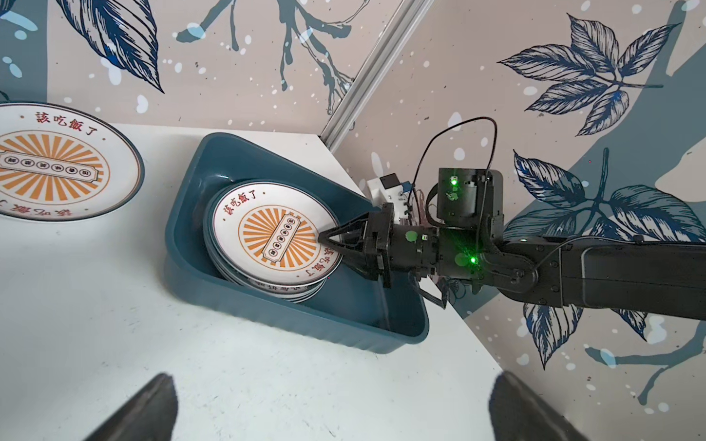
Q: Of the spot at pixel 498,88 and the spot at pixel 416,240, which one is farther from the camera?
A: spot at pixel 498,88
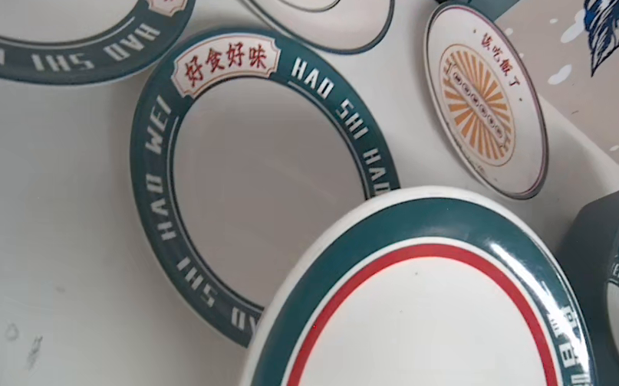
Q: Of the spot at pixel 380,3 and the spot at pixel 424,282, which one is farther from the camera?
A: spot at pixel 380,3
